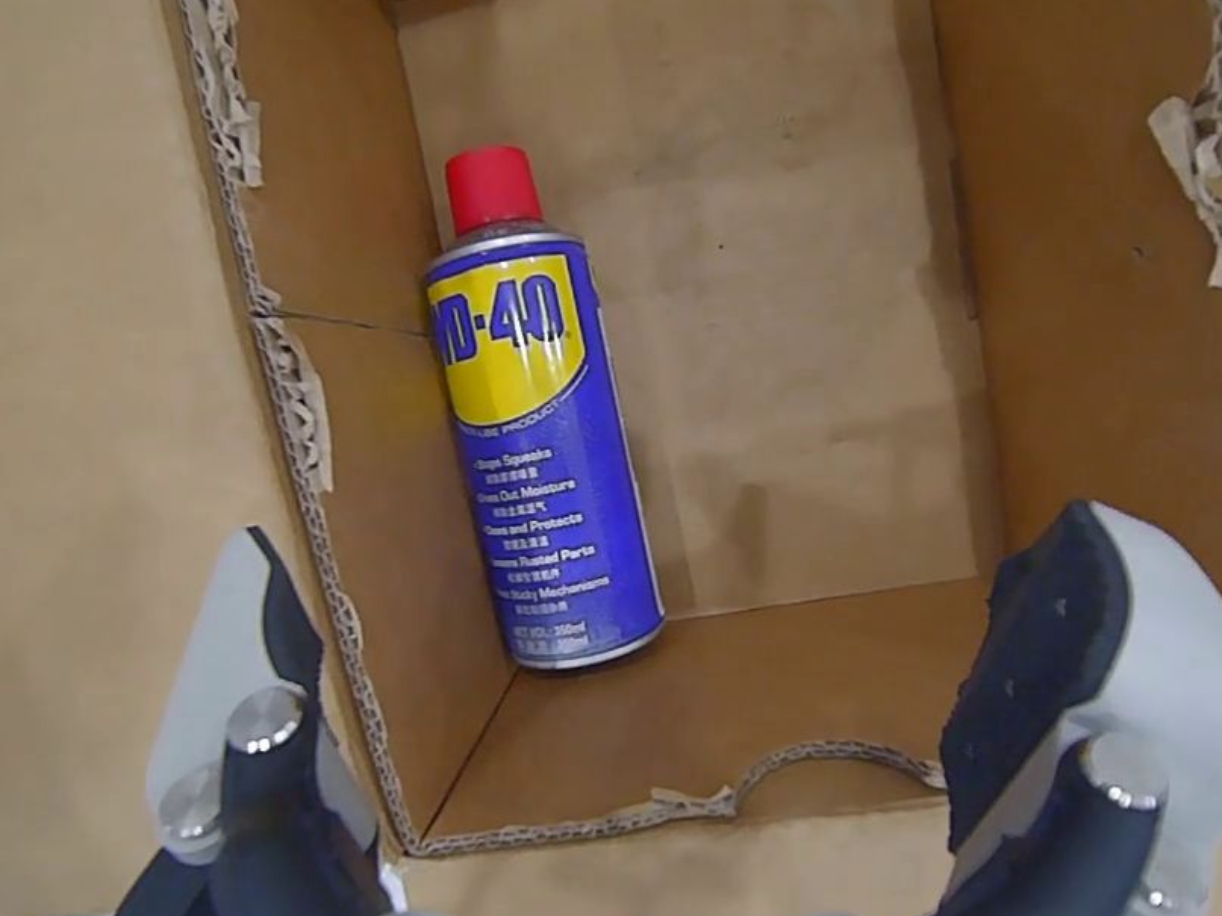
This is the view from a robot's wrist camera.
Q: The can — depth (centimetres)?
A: Approximately 25.8 centimeters
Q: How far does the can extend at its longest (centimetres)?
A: Approximately 19.3 centimeters
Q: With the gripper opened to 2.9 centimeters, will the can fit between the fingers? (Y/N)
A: N
